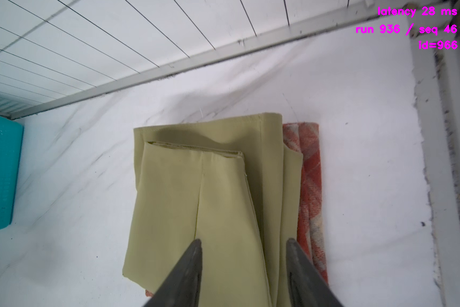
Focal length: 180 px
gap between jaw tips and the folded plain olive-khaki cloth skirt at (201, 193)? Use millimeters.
That's about 101 mm.
